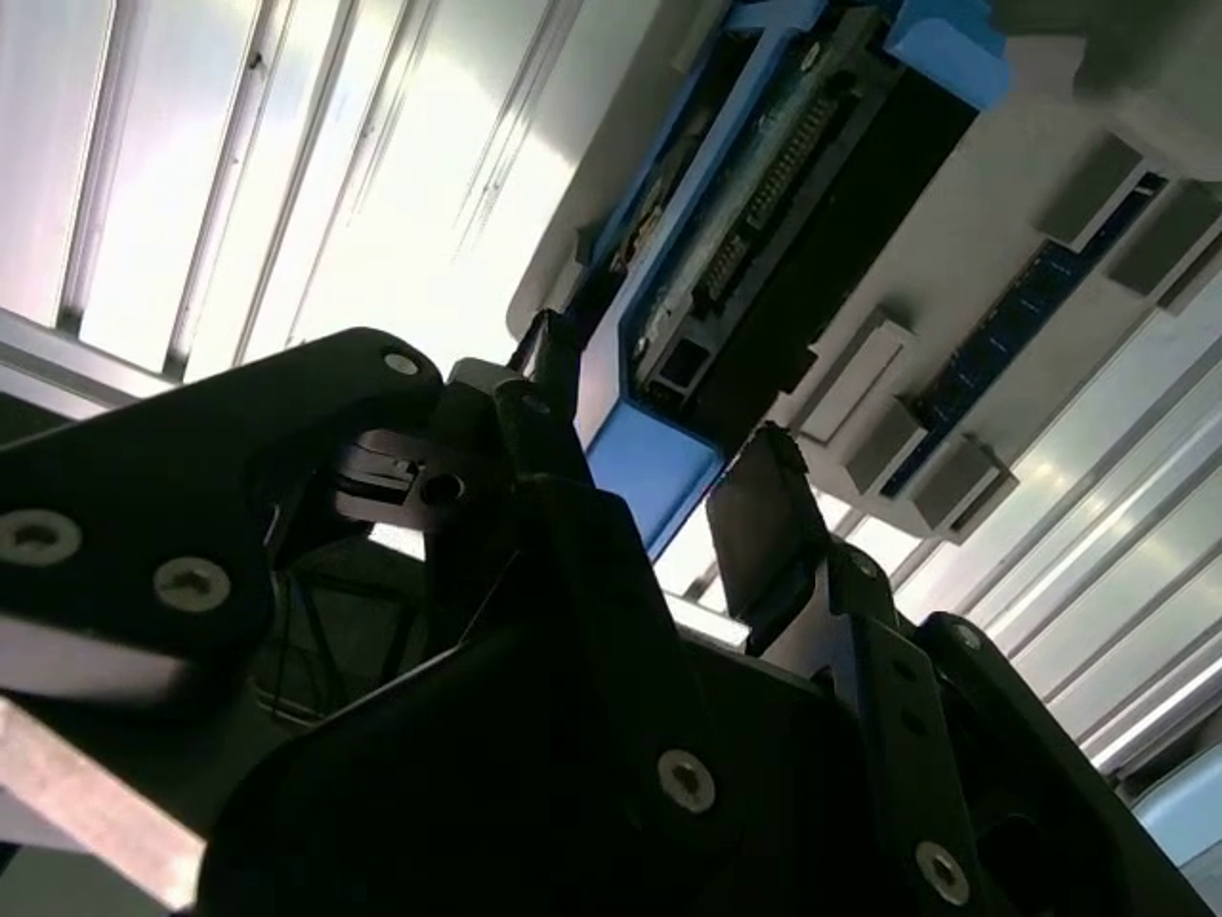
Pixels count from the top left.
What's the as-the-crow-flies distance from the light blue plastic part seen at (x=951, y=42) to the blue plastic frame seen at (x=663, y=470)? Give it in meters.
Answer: 0.076 metres
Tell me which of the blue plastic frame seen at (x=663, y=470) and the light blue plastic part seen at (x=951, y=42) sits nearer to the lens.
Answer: the light blue plastic part
